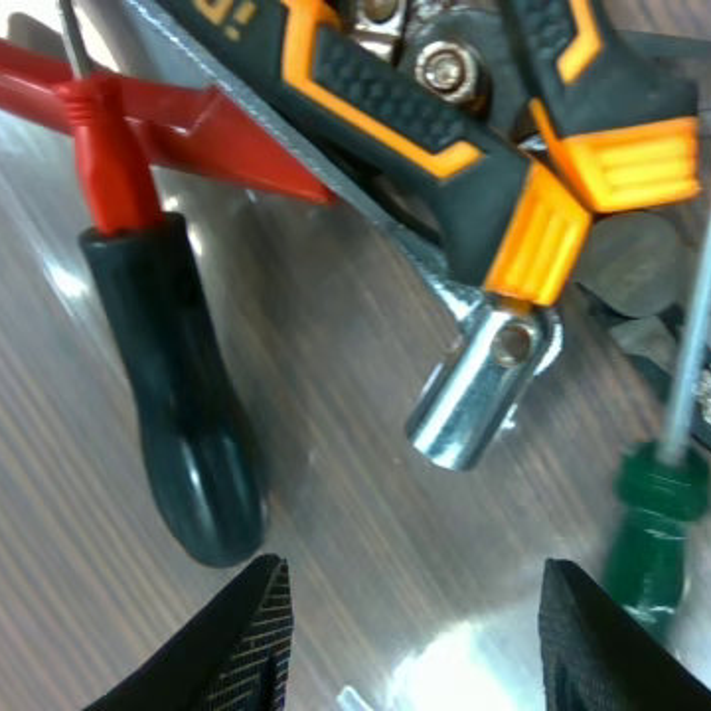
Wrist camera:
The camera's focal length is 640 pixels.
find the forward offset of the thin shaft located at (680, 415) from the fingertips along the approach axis 0.018 m
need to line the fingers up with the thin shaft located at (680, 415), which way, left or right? Right
